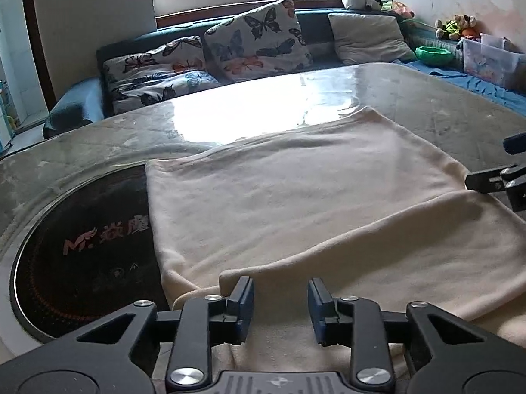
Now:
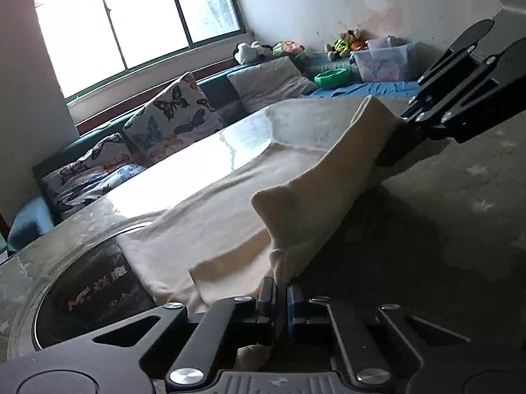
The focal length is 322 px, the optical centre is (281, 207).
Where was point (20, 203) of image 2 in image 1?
[73, 81]
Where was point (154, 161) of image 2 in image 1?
[227, 77]
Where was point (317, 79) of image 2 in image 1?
[418, 50]
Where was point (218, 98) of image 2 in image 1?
[313, 33]
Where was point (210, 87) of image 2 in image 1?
[307, 19]
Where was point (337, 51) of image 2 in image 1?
[447, 31]
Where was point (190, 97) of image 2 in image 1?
[284, 24]
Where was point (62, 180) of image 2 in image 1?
[125, 68]
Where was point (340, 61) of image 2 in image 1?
[447, 42]
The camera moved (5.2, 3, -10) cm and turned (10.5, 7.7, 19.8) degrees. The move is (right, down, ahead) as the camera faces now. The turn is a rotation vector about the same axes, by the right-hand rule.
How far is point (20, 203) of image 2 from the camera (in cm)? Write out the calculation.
Same point in image 1: (73, 81)
Lens distortion: too large to triangulate
Depth by eye ≈ 159.1 cm
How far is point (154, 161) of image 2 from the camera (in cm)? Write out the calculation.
Same point in image 1: (227, 77)
Lens distortion: too large to triangulate
Depth by eye ≈ 188.4 cm
